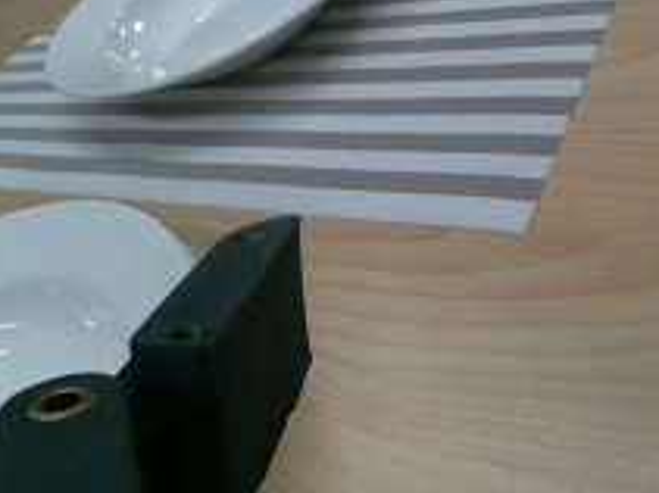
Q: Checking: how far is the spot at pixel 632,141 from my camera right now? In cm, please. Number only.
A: 22.9
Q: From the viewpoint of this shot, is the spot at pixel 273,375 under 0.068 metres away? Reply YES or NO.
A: NO
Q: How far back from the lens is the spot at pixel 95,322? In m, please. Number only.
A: 0.246
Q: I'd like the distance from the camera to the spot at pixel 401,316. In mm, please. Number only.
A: 227
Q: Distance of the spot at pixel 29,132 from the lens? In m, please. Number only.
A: 0.447
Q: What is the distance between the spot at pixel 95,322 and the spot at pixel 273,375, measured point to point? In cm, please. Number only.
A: 17.4
